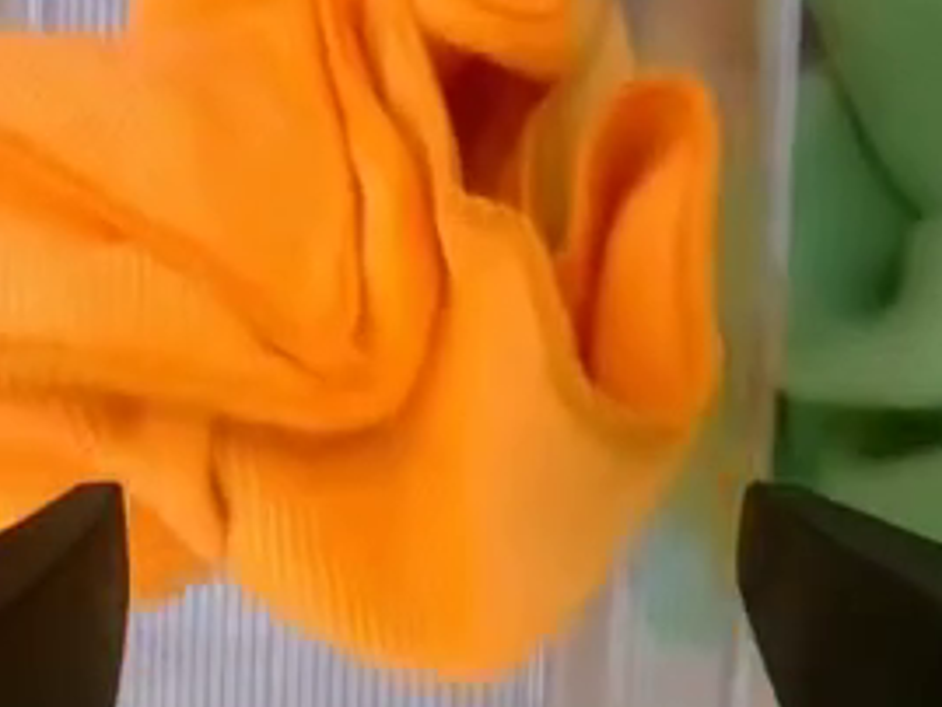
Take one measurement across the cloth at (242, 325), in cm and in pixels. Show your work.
Real span ≈ 11.0 cm
Opposite edges: (65, 36), (456, 676)
Apparent span = sqrt((456 - 65)^2 + (676 - 36)^2) = 750 px
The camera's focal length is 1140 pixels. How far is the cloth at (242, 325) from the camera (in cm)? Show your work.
Distance from the camera = focal length * real span / apparent span = 1140 * 11.0 / 750 = 16.7 cm
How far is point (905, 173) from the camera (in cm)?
19.0
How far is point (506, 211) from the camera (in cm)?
15.3
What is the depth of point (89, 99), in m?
0.163
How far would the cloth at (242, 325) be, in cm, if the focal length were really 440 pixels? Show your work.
Distance from the camera = focal length * real span / apparent span = 440 * 11.0 / 750 = 6.5 cm
